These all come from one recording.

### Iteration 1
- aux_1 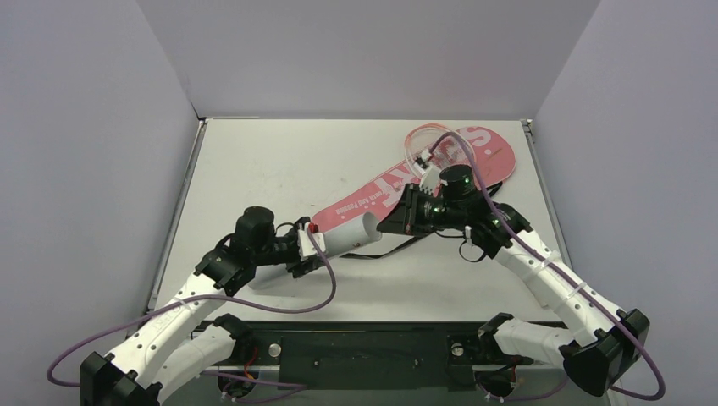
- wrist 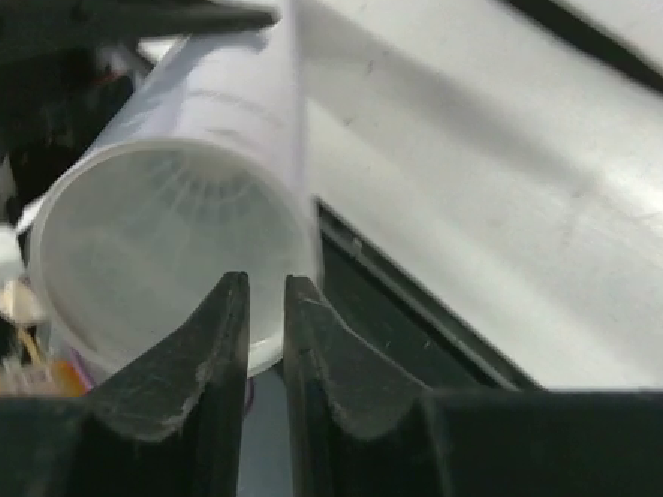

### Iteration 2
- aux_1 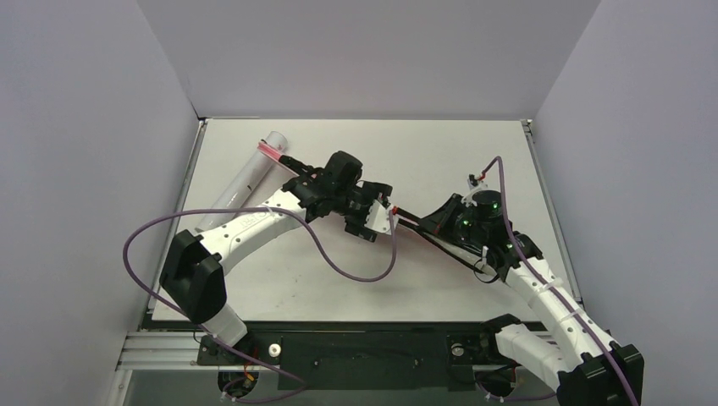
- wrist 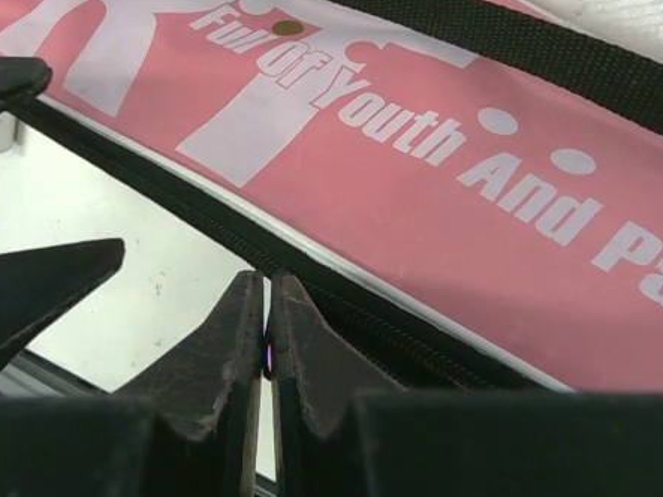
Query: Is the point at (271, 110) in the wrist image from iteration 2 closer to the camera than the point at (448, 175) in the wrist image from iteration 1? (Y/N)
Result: Y
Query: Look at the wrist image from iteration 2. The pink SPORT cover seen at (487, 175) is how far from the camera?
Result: 8.1 in
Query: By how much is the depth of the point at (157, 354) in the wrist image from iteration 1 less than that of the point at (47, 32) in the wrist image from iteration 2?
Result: 5.6 in
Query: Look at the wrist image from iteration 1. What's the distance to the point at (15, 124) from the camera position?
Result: 9.7 in
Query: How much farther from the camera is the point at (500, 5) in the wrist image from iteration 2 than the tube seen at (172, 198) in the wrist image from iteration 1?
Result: 2.0 in
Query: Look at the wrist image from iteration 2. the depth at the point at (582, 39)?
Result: 9.4 in
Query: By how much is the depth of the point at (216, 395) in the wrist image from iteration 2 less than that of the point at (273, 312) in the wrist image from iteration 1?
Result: 3.9 in
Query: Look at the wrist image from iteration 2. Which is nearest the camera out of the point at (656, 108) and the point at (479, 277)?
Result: the point at (479, 277)
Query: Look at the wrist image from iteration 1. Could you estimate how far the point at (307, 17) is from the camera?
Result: 19.1 in
